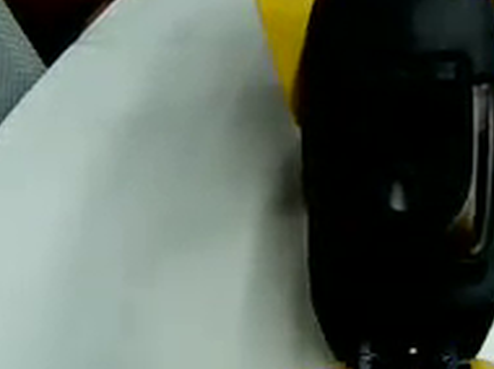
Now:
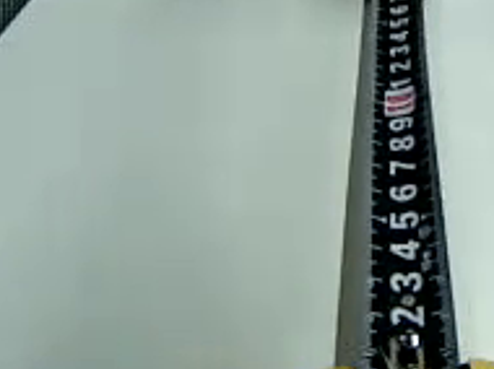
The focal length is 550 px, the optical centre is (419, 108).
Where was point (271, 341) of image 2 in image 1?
out of view
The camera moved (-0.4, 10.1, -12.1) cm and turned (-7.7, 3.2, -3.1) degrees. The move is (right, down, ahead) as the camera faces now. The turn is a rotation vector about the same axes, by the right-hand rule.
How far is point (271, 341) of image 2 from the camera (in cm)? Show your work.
Same point in image 1: out of view, so can't triangulate
Depth by eye ≈ 13.5 cm
